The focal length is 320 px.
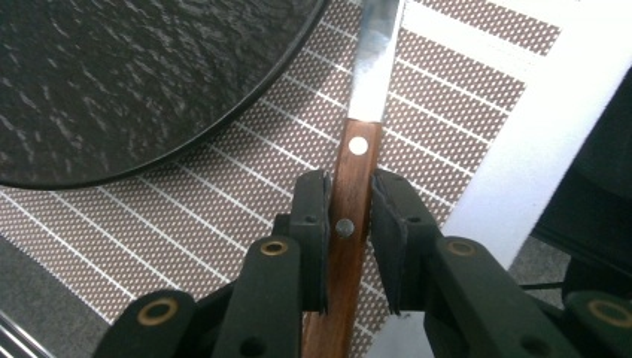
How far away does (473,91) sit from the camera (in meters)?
0.115

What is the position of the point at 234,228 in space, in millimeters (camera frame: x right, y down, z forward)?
(-31, 19, 122)

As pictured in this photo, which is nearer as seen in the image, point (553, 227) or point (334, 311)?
point (334, 311)

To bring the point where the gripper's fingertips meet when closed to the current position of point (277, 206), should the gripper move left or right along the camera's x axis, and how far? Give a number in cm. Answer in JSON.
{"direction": "left", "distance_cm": 2.4}

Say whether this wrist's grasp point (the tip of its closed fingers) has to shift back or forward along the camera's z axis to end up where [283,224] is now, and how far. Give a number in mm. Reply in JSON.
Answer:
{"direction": "back", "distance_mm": 28}

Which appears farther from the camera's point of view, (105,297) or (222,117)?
(105,297)

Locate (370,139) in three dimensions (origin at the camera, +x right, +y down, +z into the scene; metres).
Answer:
(0.016, -0.012, 0.098)

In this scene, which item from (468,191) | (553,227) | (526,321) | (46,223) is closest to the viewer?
(526,321)

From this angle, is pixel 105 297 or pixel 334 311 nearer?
pixel 334 311

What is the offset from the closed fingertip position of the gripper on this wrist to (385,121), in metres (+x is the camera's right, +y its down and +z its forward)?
(0.015, -0.028, 0.005)

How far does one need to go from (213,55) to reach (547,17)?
0.118 metres

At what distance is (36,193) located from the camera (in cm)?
13.4

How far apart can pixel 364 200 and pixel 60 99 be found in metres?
0.118

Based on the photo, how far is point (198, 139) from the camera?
0.335ft

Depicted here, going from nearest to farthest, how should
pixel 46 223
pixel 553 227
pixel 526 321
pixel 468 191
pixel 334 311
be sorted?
pixel 526 321, pixel 334 311, pixel 468 191, pixel 46 223, pixel 553 227

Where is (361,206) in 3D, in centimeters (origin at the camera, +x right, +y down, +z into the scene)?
(1.3, 0.8, 9.5)

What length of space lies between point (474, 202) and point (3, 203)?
18.8cm

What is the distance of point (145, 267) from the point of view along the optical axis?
0.124 m

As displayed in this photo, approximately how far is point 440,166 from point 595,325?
0.069 metres

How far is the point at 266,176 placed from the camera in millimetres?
122

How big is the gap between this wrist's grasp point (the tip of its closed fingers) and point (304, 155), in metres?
0.023

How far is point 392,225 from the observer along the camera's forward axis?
0.077 m

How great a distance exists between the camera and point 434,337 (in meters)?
0.069

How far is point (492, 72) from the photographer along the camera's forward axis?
114 mm

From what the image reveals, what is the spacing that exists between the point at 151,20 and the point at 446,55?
0.112 meters

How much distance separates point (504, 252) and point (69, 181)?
0.484ft

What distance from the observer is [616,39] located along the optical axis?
110mm
